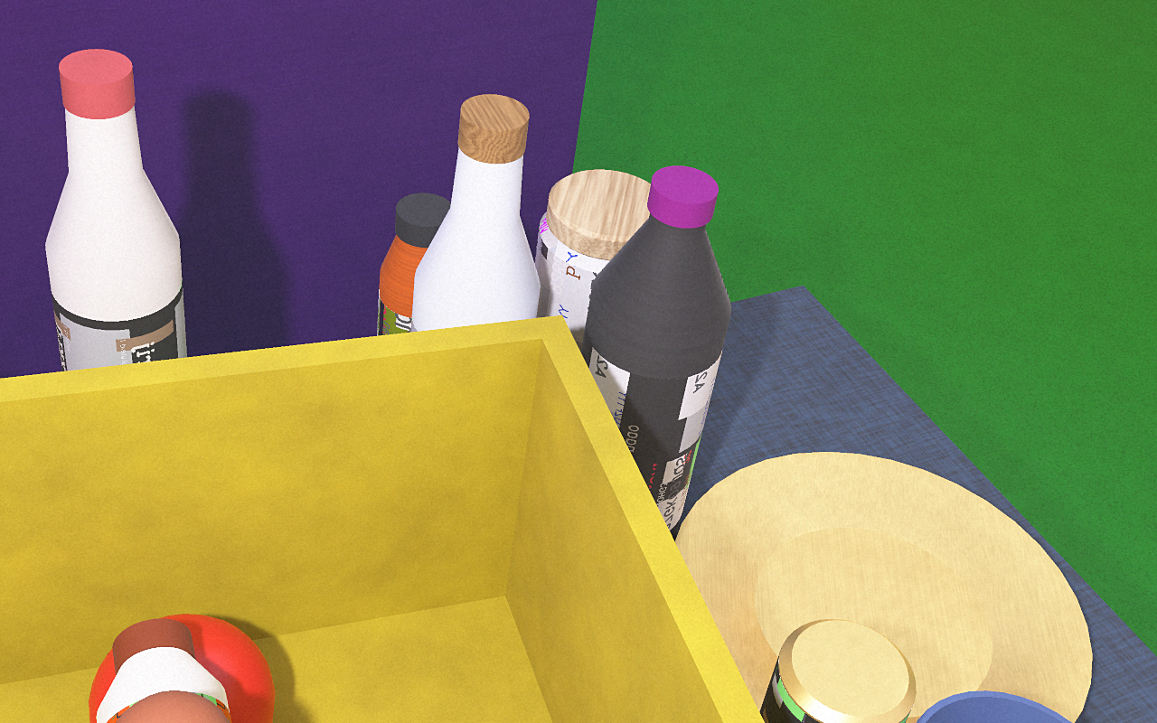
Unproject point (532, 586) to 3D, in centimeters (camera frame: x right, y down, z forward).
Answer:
(-2.1, 10.5, 67.7)

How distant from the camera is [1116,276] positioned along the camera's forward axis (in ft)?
7.738

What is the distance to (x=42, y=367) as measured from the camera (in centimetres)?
112.5

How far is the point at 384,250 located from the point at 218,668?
2.172ft

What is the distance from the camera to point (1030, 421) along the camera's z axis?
6.731ft

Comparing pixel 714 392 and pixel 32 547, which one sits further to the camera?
pixel 714 392

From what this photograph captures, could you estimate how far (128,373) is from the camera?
570mm

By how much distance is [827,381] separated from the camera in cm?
89.2

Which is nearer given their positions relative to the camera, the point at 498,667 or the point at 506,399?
the point at 506,399

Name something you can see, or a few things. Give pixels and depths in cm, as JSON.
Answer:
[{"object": "plate", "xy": [887, 577], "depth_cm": 76.9}]

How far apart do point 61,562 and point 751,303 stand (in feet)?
1.580

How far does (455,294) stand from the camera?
670 millimetres

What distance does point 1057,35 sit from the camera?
3.009 meters

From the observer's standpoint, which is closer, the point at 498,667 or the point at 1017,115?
the point at 498,667

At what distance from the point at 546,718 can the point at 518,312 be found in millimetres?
188

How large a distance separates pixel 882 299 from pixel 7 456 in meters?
1.802

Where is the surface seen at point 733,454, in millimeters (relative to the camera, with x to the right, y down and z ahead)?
(88, 53, 832)

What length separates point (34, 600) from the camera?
24.55 inches
